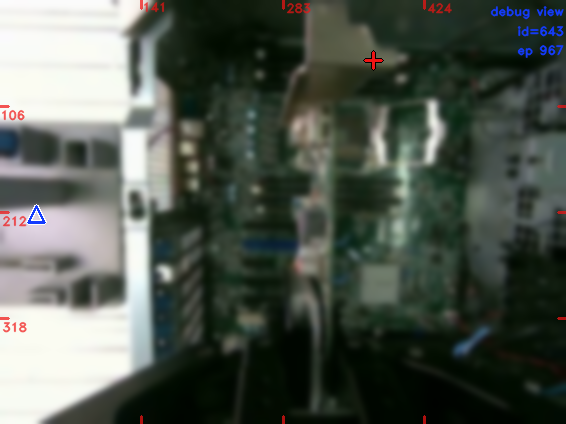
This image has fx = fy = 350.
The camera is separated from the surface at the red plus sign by three inches.
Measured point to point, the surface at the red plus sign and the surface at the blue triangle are seventeen inches apart.
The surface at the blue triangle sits fifteen inches from the camera.
